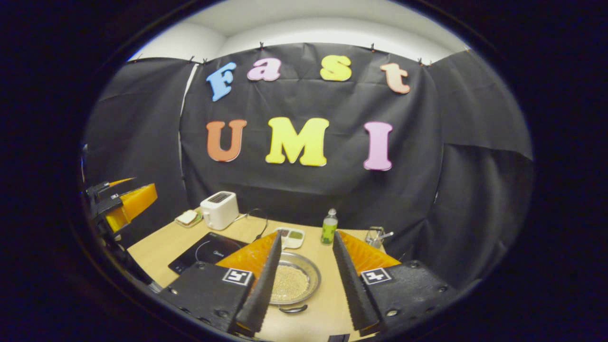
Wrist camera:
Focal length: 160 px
how far away is the surface at x=187, y=115 from the surface at x=244, y=68
(Unit: metres)
0.547

how far away is the surface at x=331, y=83 from the surface at x=430, y=158
(Unit: metres)
0.825

how far away is the surface at x=303, y=258 from the surface at x=268, y=177
(Unit: metres)
0.574

Depth reading at the surface at x=244, y=68 (metres)?
0.742

i need the depth for the surface at x=187, y=115
(Unit: metres)
0.745

From this vantage point, how far off is the surface at x=430, y=158 (metres)?
0.727

